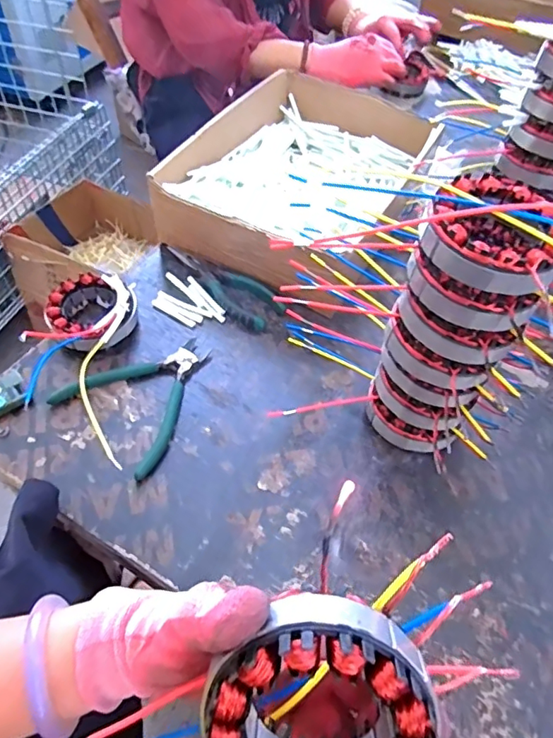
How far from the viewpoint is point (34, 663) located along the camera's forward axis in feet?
0.87

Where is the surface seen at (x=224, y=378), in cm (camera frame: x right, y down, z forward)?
(-5.2, 0.9, 50.9)

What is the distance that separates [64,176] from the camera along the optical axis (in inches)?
45.61

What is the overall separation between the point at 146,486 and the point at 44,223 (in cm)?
85.1

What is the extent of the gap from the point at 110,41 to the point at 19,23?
321mm

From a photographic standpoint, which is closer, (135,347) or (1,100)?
(135,347)

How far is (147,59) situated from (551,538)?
102.3 centimetres

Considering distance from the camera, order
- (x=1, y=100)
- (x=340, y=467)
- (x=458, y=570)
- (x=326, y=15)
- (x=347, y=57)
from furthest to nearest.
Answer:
(x=1, y=100) > (x=326, y=15) > (x=347, y=57) > (x=340, y=467) > (x=458, y=570)

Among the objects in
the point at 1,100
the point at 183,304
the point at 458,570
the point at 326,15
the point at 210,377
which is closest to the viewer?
the point at 458,570

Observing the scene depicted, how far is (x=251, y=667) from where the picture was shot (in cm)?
18.7

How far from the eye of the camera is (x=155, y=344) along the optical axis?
0.53 m

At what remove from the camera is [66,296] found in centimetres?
52.3

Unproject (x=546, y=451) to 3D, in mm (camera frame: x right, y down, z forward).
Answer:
(244, 74, 481)

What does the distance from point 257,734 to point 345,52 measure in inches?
34.62

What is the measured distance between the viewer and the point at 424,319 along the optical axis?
0.36 m

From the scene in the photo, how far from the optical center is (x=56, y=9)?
1.09 m

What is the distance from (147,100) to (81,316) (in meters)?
0.67

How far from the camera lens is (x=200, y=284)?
0.57m

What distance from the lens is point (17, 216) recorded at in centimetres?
106.6

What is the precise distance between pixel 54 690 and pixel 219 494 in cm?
19.5

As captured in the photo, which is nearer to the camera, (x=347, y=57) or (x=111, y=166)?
(x=347, y=57)

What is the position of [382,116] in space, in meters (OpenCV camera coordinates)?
(0.151, -0.365, 0.749)

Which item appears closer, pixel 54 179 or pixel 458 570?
pixel 458 570
